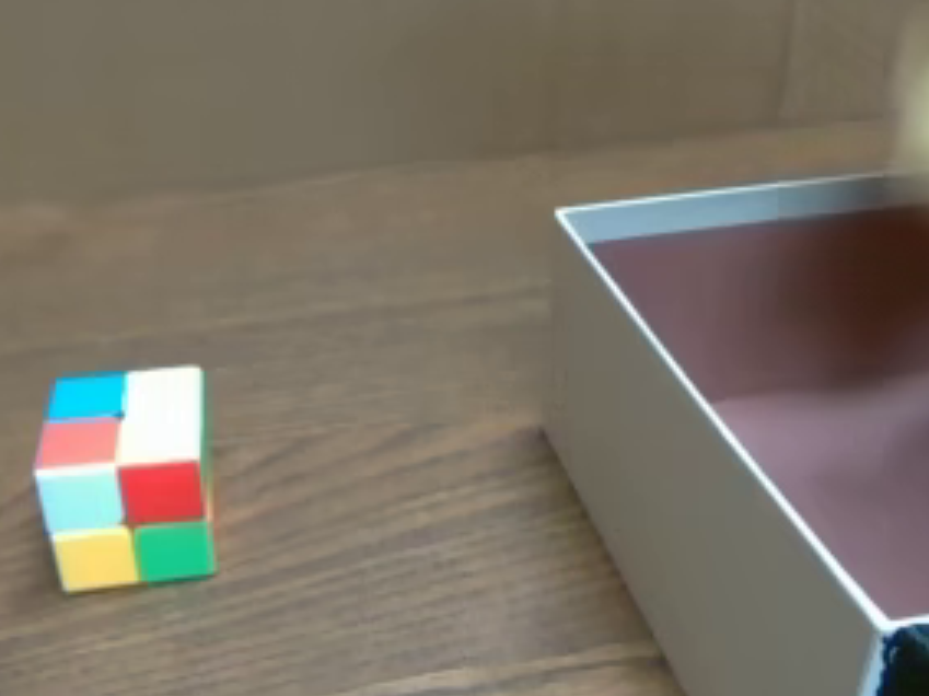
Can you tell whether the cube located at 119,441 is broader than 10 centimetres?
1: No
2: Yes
1
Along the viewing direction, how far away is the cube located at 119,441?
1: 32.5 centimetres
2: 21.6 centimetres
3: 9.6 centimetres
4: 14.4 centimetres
1
